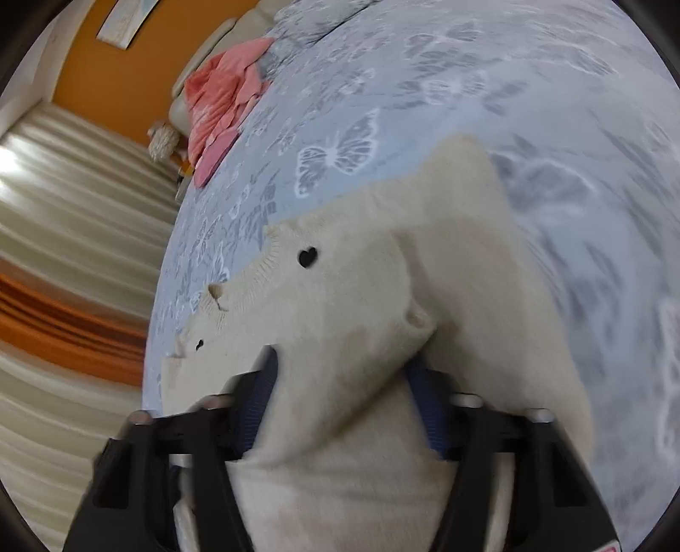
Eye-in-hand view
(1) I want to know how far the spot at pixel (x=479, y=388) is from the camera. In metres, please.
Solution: About 0.100 metres
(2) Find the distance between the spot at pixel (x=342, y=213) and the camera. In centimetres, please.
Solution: About 21.8 centimetres
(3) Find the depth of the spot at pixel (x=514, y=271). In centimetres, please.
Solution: About 10.6 centimetres
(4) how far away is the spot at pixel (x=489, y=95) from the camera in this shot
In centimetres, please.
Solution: About 15.8 centimetres
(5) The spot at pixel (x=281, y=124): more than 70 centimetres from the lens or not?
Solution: Nope
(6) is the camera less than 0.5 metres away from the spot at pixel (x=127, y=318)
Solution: Nope
